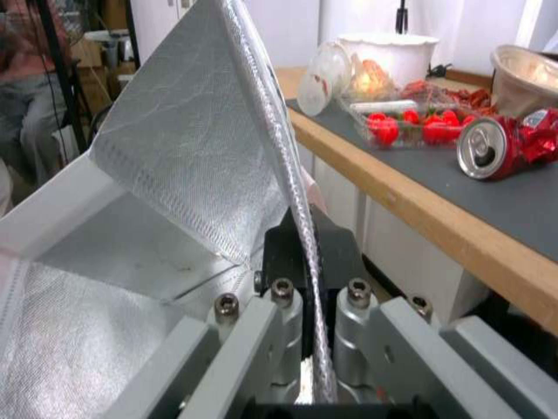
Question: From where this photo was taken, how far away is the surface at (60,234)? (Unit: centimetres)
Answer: 19.0 centimetres

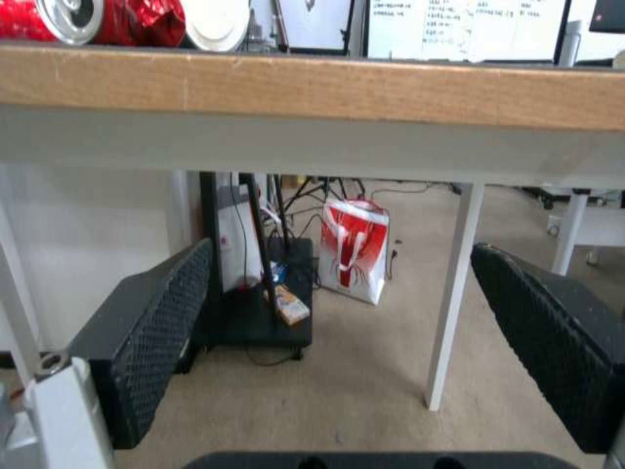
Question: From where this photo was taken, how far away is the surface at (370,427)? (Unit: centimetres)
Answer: 89.2 centimetres

